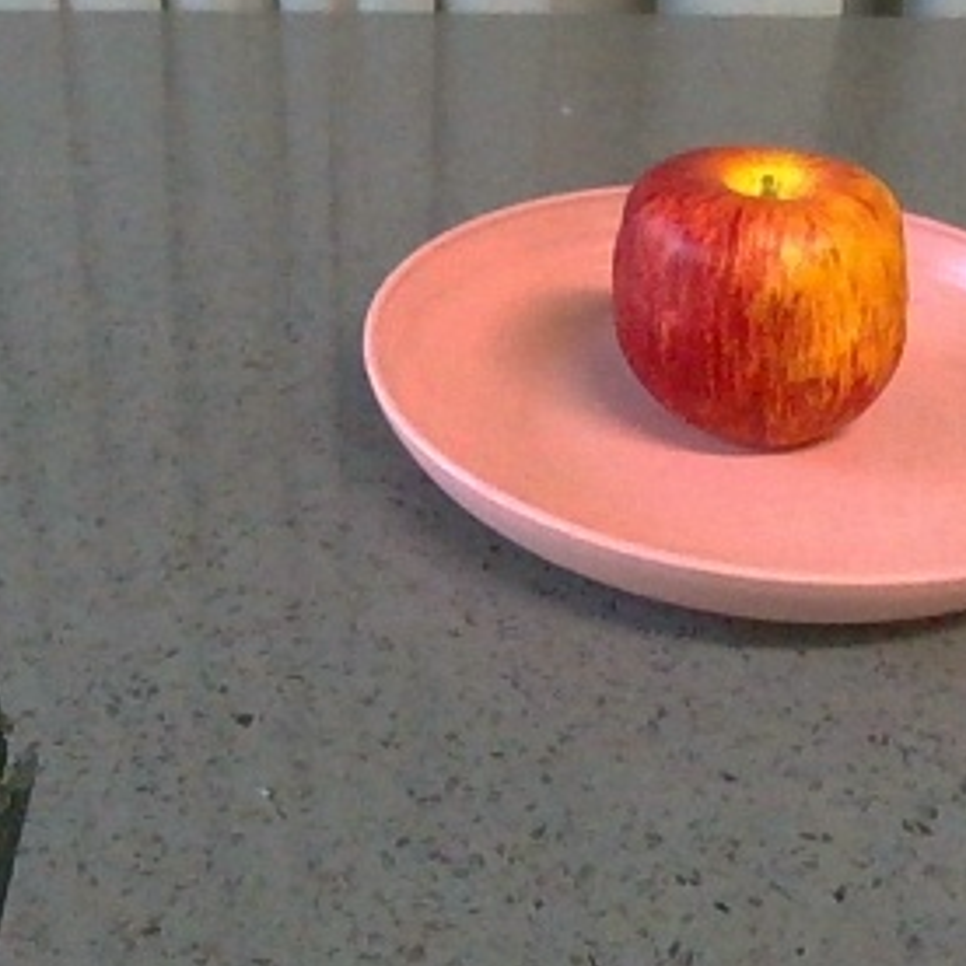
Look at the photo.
The apple near (764,292) has a width of 67 mm.
The range from the camera to the apple near (764,292) is 304 mm.
